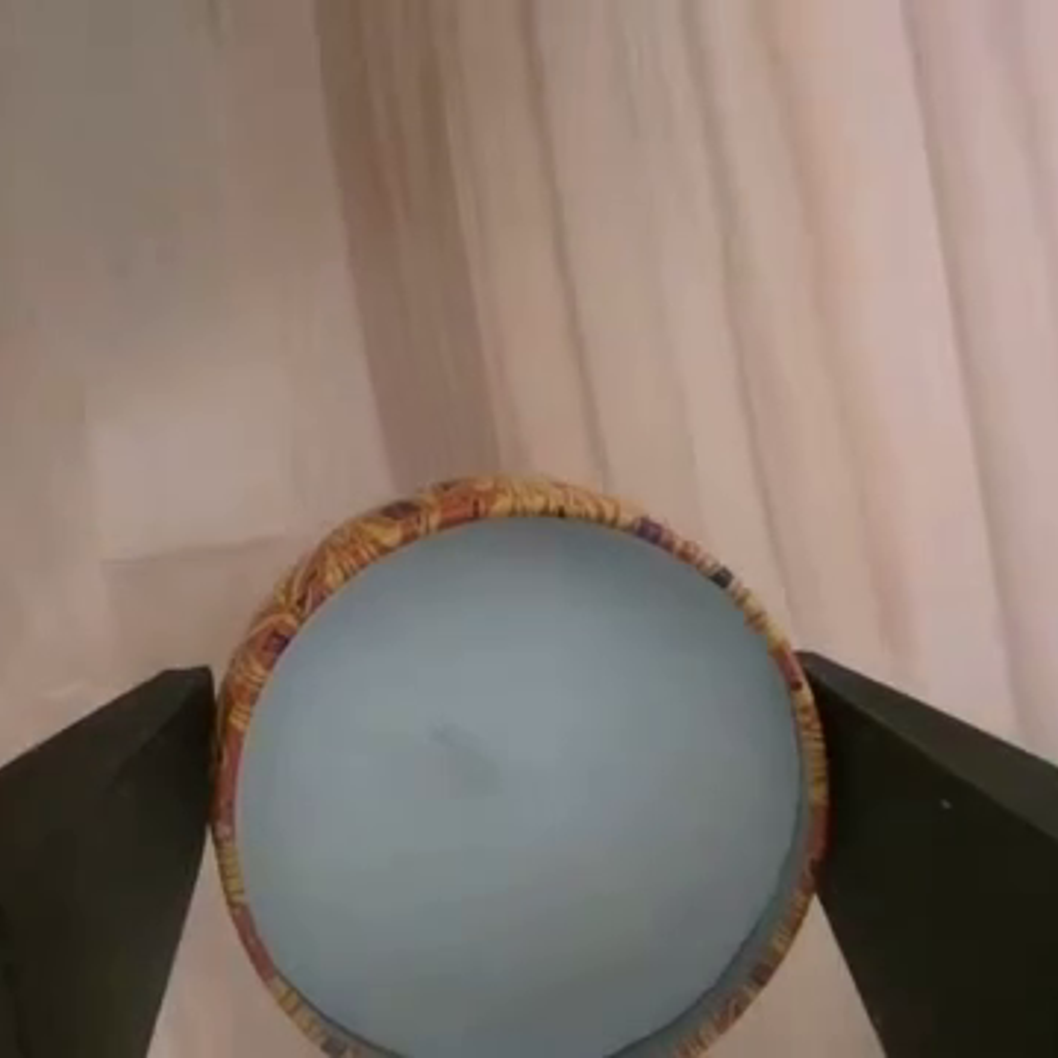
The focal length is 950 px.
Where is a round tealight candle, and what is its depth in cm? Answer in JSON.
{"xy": [521, 771], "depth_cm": 9.4}
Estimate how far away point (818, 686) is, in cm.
9.7
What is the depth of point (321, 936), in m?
0.091
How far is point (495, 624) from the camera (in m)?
0.093
